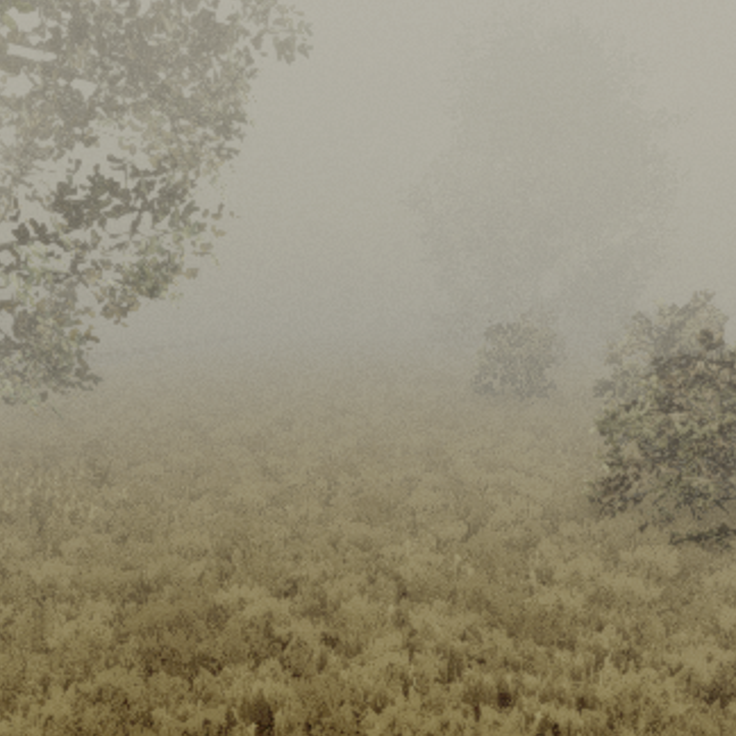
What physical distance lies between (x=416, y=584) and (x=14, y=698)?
486cm

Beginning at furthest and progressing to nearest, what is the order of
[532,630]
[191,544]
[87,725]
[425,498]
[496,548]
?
1. [425,498]
2. [191,544]
3. [496,548]
4. [532,630]
5. [87,725]

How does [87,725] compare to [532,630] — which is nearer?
[87,725]

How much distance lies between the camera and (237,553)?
984 cm

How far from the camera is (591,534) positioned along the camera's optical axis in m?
10.9

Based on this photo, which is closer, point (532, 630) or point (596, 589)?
point (532, 630)

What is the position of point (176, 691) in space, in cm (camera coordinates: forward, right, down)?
(638, -182, 308)

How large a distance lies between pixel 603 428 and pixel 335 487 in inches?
191

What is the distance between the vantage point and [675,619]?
8438 mm

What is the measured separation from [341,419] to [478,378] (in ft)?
23.2

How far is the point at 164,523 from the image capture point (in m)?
10.9

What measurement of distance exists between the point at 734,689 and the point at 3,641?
7450 mm

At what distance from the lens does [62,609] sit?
805 centimetres

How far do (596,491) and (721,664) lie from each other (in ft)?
15.7

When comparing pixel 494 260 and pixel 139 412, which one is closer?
pixel 139 412

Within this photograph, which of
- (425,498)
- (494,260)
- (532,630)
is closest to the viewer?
(532,630)

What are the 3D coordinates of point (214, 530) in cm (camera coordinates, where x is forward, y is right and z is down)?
(1097, -243, 258)

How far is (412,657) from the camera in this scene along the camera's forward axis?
770 centimetres

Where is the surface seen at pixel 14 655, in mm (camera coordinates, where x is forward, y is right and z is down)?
(6703, -3597, 2922)

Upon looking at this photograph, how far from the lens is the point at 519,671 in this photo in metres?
7.08
